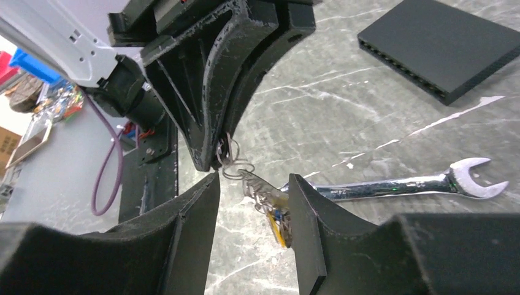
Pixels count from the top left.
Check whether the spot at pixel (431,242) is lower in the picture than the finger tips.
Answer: yes
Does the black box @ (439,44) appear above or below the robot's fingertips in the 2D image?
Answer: above
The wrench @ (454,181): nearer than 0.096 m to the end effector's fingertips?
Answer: no
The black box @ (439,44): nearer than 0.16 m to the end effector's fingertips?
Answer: no
